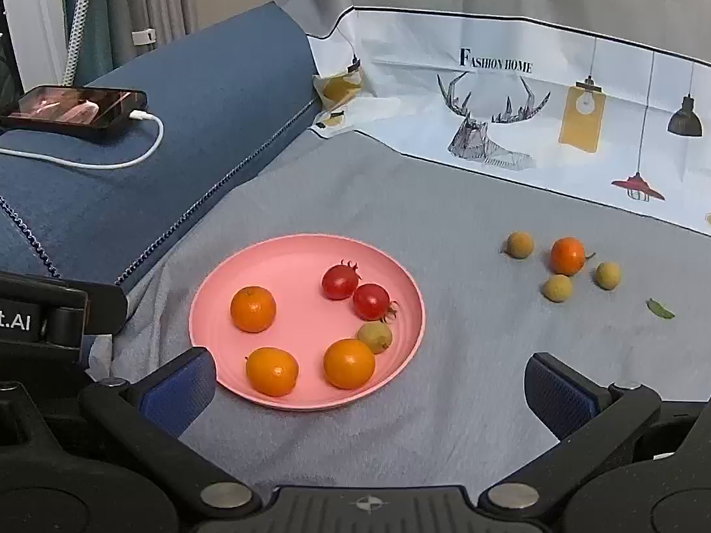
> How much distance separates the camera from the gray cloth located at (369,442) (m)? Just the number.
0.336
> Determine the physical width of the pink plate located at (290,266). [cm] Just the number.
20.1
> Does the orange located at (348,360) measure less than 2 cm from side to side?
no
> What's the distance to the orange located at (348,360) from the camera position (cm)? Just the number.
35.9
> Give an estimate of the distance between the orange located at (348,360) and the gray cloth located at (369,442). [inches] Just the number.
2.5
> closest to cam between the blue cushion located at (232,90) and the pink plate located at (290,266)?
pink plate
